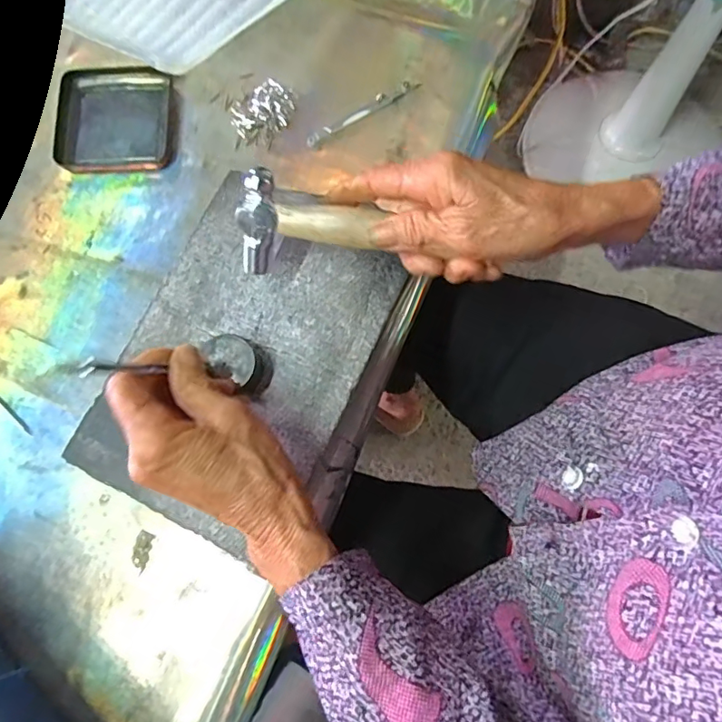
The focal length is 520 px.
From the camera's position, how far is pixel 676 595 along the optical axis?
0.216 metres

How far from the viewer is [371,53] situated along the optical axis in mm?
478

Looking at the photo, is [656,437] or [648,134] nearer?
[656,437]

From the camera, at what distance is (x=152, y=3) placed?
47.2 cm

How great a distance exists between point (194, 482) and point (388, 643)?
119 mm

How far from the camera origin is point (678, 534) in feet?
0.736

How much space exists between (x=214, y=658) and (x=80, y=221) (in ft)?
1.204

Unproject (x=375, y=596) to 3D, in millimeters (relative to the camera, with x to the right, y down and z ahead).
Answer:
(7, 117, 257)

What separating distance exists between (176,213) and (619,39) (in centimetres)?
114.3

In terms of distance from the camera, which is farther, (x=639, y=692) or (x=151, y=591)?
(x=151, y=591)

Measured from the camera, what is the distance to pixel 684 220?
27.4 centimetres

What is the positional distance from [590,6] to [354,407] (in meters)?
1.133

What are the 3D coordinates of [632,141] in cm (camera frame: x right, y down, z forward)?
(51.0, -41.2, 97.3)

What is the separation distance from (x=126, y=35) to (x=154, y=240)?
18.7 centimetres

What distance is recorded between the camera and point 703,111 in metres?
1.060

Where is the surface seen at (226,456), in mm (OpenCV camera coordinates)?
(-65, 46, 251)

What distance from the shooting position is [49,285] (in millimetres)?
432

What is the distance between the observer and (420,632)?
25.5cm

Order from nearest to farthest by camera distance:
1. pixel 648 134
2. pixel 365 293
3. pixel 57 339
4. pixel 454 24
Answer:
pixel 365 293 < pixel 57 339 < pixel 454 24 < pixel 648 134

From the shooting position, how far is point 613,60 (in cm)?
108.6

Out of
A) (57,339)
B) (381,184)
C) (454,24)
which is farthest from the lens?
(454,24)

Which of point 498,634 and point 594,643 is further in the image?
point 498,634

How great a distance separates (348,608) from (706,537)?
0.157 meters
